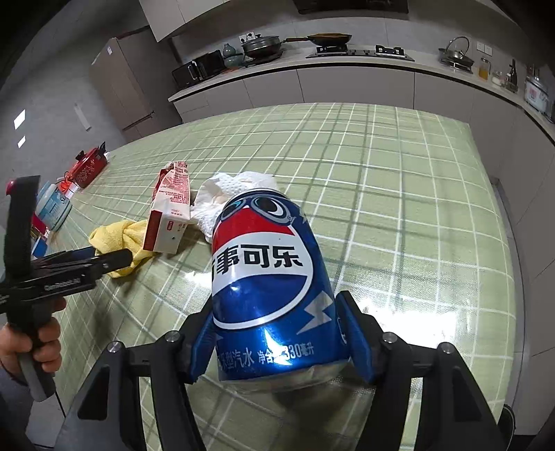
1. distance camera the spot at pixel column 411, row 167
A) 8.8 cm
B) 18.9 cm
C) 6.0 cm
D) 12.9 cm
B) 18.9 cm
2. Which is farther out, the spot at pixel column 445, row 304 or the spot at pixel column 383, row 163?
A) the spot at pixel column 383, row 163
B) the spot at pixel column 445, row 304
A) the spot at pixel column 383, row 163
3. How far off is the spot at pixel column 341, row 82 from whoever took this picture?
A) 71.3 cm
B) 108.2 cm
B) 108.2 cm
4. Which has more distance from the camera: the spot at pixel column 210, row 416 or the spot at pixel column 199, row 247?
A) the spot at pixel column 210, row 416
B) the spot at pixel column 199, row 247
B) the spot at pixel column 199, row 247
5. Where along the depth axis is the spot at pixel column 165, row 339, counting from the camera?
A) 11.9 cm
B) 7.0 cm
B) 7.0 cm
